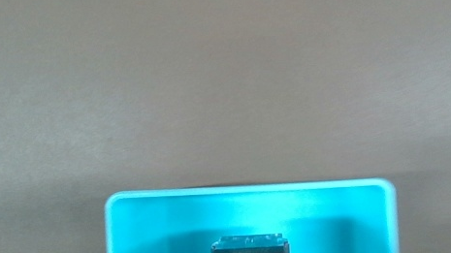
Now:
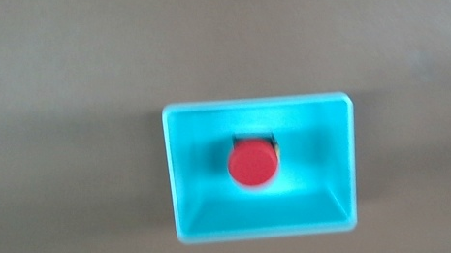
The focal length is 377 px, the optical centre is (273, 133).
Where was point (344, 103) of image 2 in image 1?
[381, 190]
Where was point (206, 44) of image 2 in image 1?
[190, 105]
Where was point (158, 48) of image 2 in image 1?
[128, 111]
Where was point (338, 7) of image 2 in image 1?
[366, 59]
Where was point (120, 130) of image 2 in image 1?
[70, 218]
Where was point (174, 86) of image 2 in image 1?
[145, 161]
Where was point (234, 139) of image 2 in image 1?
[223, 235]
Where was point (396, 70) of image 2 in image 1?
[449, 143]
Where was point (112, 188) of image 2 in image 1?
out of view
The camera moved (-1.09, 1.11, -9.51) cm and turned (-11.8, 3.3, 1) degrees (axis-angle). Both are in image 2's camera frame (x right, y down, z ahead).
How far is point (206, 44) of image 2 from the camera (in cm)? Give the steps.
Match in image 1: (190, 105)
Lens distortion: small
Without the rotation = (190, 105) rotated by (11.8, -3.3, -1) degrees = (162, 25)
Shift in x = 162 - 206 = -44 px
Pixels from centre = 162 - 273 = -111 px
Depth = (focal length * move right - pixels from centre * move ahead) / shift = (377 * (-1.09) - (-111) * (-9.51)) / (-44) = (-410.93 - 1055.61) / (-44) = -1466.54 / (-44) = 33.3 cm
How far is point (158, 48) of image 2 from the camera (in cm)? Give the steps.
Match in image 1: (128, 111)
Lens distortion: small
Without the rotation = (128, 111) rotated by (11.8, -3.3, -1) degrees = (96, 32)
Shift in x = 96 - 158 = -62 px
Pixels from centre = 96 - 273 = -177 px
Depth = (focal length * move right - pixels from centre * move ahead) / shift = (377 * (-1.09) - (-177) * (-9.51)) / (-62) = (-410.93 - 1683.27) / (-62) = -2094.2 / (-62) = 33.8 cm
